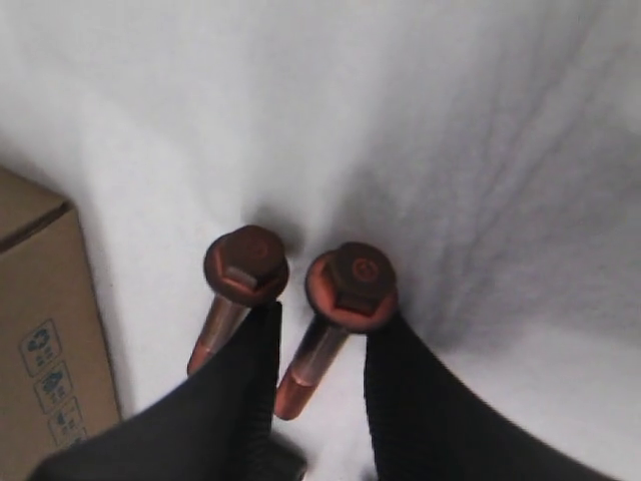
(1) Which one is more in the foreground, pixel x=178, y=325 or pixel x=284, y=91? Answer in JSON.
Solution: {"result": "pixel x=284, y=91"}
(2) So how far away from us is the bolt at x=351, y=286 in this picture, in centimetres? A rough figure will do. Answer in JSON.
Solution: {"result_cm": 10}
(3) Looking at this photo, what's the depth of pixel x=137, y=142, in centimetres? A rough figure will do. Answer in JSON.
Solution: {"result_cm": 13}
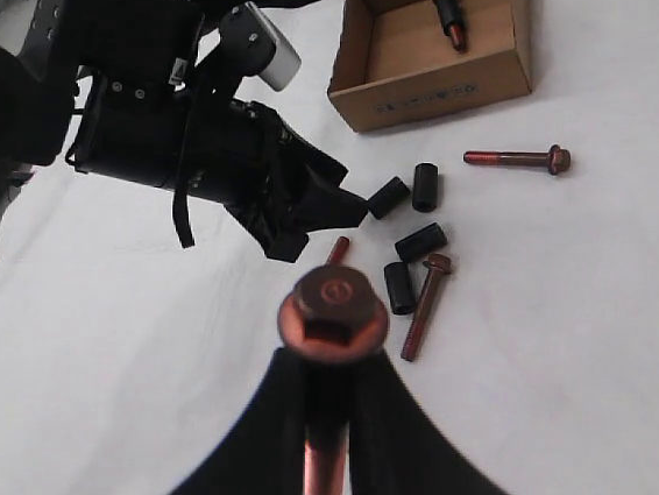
(4) Which one is more in the foreground, pixel x=213, y=77 or the copper bolt at x=333, y=308? Answer in JSON.
Solution: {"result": "copper bolt at x=333, y=308"}
(5) So how far away from us is pixel x=215, y=396 in this picture, in centimetres? A rough figure will do. Answer in JSON.
Solution: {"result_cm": 46}
(6) Looking at this photo, what's the depth of pixel x=456, y=46, in centimetres? A rough figure will do. Answer in JSON.
Solution: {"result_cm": 48}
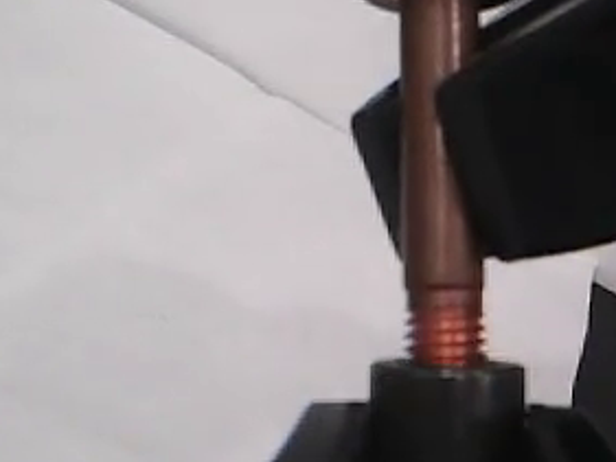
(7) Which one is more in the foreground, pixel x=332, y=40 or the copper bolt at x=439, y=143? Answer in JSON.
Solution: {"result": "copper bolt at x=439, y=143"}
(8) So how far away from us is pixel x=500, y=149 in this picture, in centimetres? A rough figure will do. Answer in JSON.
Solution: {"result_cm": 12}
(9) Looking at this photo, what's the depth of pixel x=305, y=301, in centimetres? A rough figure will do. Answer in JSON.
Solution: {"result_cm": 60}
